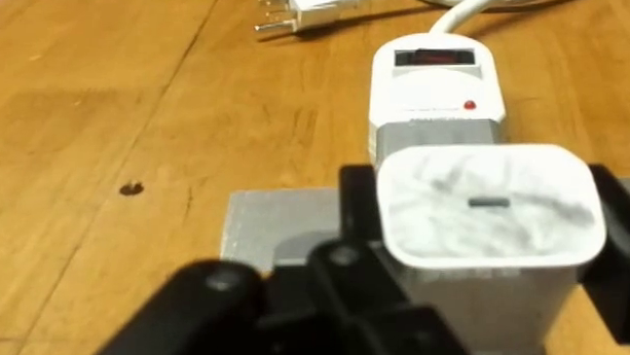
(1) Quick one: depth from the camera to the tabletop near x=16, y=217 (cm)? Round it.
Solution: 30 centimeters
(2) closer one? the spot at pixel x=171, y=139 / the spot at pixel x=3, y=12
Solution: The spot at pixel x=171, y=139
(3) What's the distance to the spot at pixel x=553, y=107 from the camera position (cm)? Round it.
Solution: 34 centimeters
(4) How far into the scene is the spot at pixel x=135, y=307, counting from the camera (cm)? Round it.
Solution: 25 centimeters
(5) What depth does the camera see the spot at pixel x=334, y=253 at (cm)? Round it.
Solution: 12 centimeters
